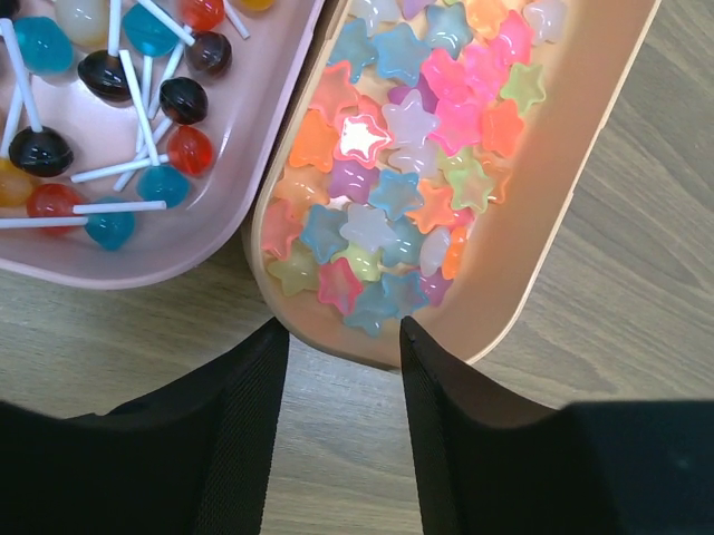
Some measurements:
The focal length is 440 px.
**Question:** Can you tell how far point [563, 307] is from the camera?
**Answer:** 22.9 cm

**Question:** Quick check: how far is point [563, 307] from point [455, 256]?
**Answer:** 8.8 cm

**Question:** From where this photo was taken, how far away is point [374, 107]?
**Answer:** 15.5 cm

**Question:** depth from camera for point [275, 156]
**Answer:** 11.9 cm

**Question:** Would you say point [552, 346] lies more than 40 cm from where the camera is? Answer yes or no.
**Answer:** no

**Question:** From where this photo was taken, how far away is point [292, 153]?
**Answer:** 14.8 cm

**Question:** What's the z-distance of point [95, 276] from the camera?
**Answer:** 10.8 cm

